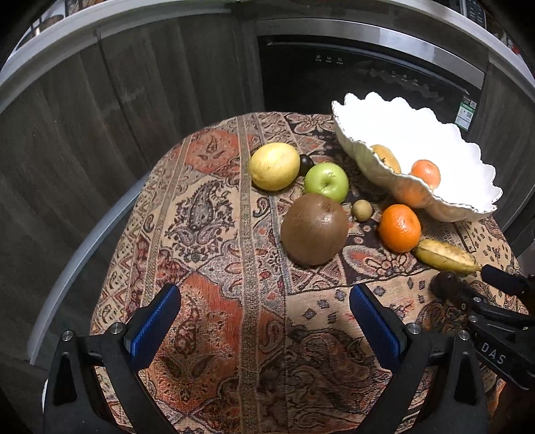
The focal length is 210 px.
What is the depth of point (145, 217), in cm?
23.4
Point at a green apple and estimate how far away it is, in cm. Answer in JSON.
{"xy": [327, 180], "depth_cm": 19.5}
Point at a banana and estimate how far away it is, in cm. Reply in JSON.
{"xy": [439, 255], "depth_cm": 14.8}
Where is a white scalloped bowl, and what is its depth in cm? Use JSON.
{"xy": [411, 133], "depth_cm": 28.2}
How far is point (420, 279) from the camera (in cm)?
15.8
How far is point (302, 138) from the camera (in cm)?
31.0
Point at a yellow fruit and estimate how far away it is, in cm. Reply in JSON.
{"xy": [274, 166], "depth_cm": 20.6}
